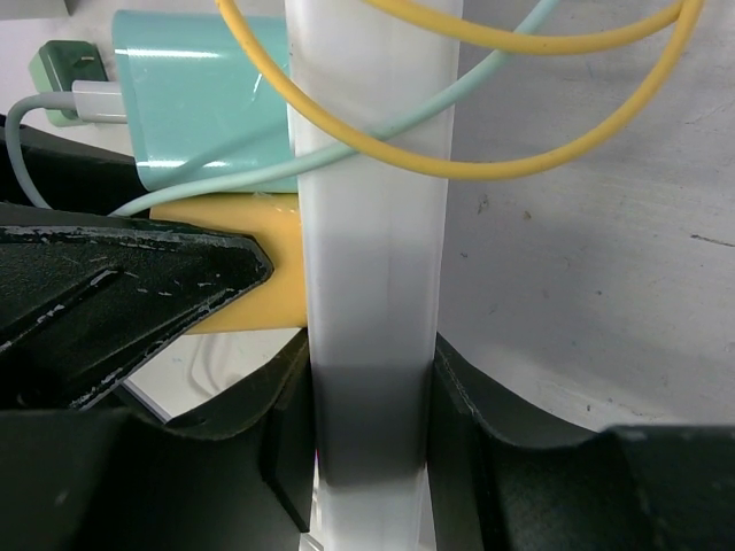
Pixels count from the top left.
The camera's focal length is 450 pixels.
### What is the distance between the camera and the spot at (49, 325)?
4.3 in

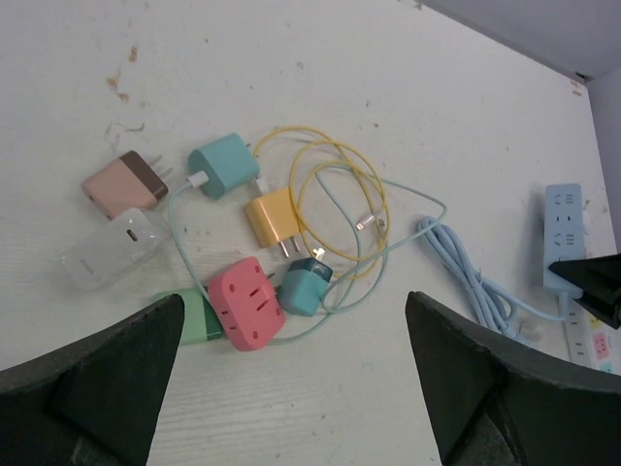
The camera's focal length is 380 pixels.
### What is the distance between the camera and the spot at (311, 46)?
16.1 in

